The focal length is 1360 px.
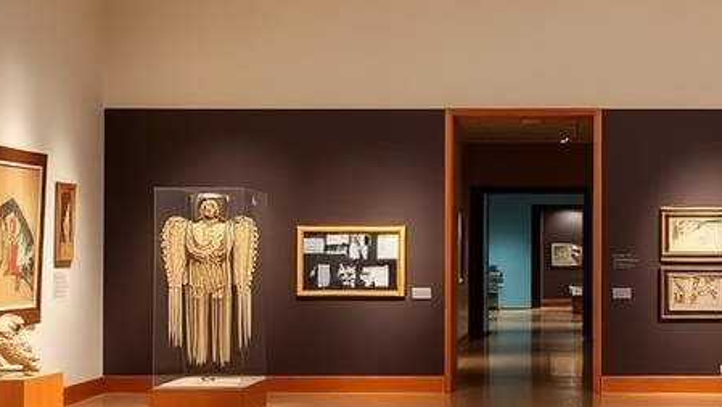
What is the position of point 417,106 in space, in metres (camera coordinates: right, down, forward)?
(0.64, -1.09, 15.44)

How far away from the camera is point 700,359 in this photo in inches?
589

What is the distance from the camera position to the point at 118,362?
622 inches

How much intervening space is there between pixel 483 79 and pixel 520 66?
17.4 inches

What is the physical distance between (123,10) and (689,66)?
6449mm

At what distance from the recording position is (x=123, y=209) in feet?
52.2

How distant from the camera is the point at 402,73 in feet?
50.6

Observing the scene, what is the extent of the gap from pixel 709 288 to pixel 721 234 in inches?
24.6

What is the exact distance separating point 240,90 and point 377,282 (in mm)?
2672

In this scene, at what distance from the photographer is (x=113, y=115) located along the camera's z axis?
15.9m

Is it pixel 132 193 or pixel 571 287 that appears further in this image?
pixel 571 287

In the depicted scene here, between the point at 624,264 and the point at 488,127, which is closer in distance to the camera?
the point at 624,264

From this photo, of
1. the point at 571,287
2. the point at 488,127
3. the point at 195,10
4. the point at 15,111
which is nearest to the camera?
the point at 15,111

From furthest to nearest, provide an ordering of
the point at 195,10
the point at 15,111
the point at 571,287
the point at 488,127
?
1. the point at 571,287
2. the point at 488,127
3. the point at 195,10
4. the point at 15,111

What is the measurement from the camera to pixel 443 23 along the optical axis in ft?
50.3

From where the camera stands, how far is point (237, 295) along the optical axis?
13.4 m

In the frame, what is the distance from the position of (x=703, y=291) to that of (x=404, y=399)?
3.52 metres

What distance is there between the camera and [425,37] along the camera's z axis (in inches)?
605

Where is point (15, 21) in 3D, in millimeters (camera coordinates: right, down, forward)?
(-3225, -1714, 13235)

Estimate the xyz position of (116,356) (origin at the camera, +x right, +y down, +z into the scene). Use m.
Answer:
(-2.72, 1.71, 15.79)

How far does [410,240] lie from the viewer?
50.6ft

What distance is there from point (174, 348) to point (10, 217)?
76.1 inches

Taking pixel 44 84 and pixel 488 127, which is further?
pixel 488 127
